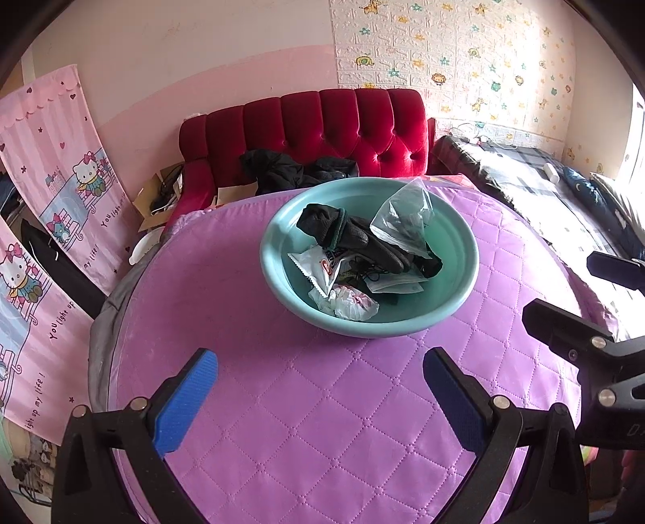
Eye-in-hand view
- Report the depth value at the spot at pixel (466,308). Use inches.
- 12.1 inches
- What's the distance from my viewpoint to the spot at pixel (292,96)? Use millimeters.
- 936 millimeters
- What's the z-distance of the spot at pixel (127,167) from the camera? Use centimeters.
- 106.9 centimeters
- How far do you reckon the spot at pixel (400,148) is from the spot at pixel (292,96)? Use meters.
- 0.581 meters
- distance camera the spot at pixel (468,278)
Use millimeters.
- 229 millimeters
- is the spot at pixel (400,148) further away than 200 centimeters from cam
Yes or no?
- no
